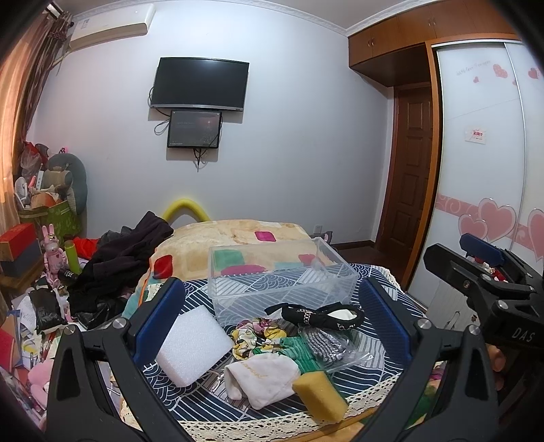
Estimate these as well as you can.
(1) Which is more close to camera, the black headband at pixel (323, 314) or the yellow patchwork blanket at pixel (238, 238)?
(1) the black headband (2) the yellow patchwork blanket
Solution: (1) the black headband
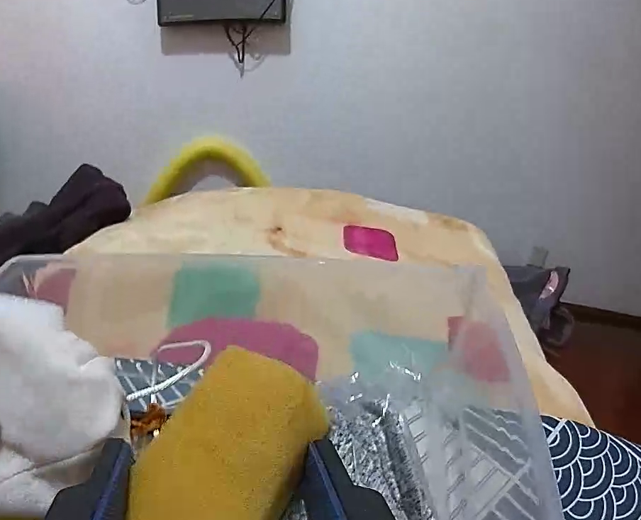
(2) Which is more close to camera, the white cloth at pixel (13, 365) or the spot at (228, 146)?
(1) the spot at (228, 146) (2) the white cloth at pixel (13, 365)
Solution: (2) the white cloth at pixel (13, 365)
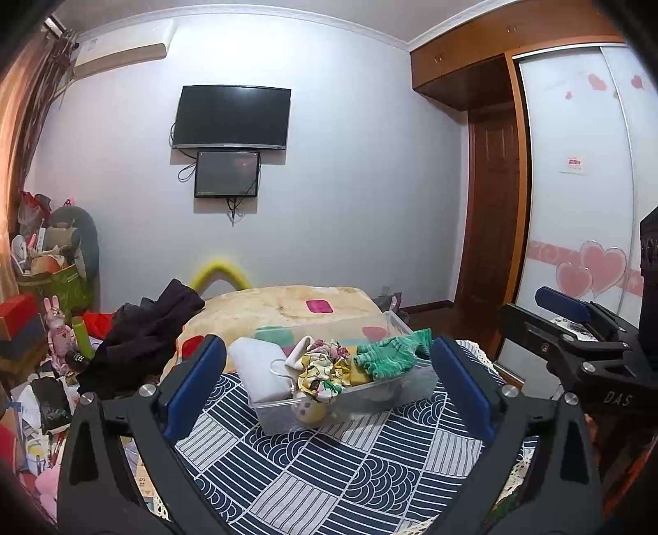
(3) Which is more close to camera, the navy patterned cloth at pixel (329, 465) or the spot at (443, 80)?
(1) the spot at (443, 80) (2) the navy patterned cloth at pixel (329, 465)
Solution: (2) the navy patterned cloth at pixel (329, 465)
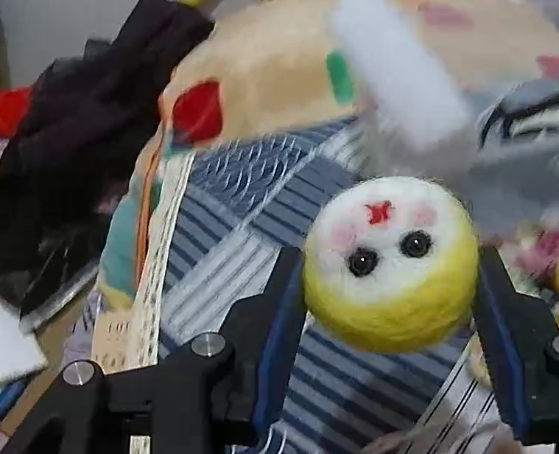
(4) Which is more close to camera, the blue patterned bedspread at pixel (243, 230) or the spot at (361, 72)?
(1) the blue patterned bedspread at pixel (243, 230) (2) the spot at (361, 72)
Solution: (2) the spot at (361, 72)
